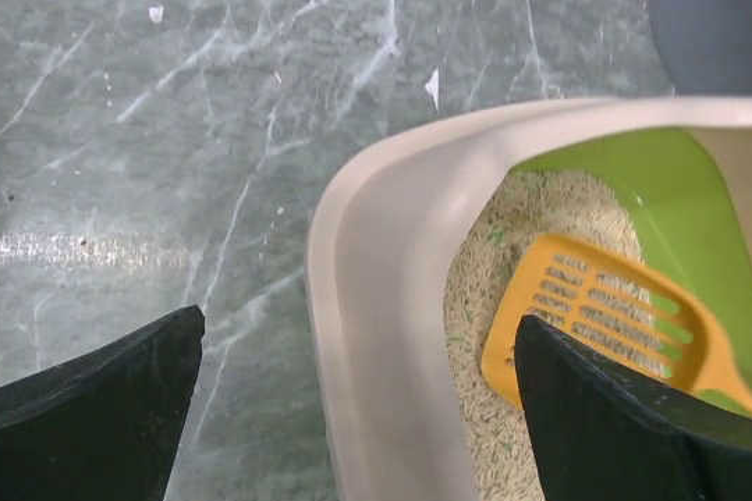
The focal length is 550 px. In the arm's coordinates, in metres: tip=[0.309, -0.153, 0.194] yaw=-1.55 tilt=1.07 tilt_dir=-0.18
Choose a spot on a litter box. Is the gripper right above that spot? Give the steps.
Litter box: pixel (720, 177)
Where the gripper would land: (264, 331)
Offset right in the picture ≈ 0.255 m
Offset up in the picture ≈ 0.095 m
Picture right, in the arm's axes = (cos(yaw), sin(yaw)) = (cos(-1.55), sin(-1.55)) = (0.021, -1.000)
Picture up, in the arm's axes = (-sin(yaw), cos(yaw)) = (1.000, 0.021)
Move = offset right × picture right + offset up × picture up = 0.255 × (0.021, -1.000) + 0.095 × (1.000, 0.021) = (0.100, -0.253) m
Target = tip + move = (0.309, -0.153) + (0.100, -0.253) = (0.409, -0.406) m
Distance to move = √(0.100² + (-0.253)²) = 0.272 m
Lined up (within 0.02 m)? 0.272 ≥ 0.02, so no
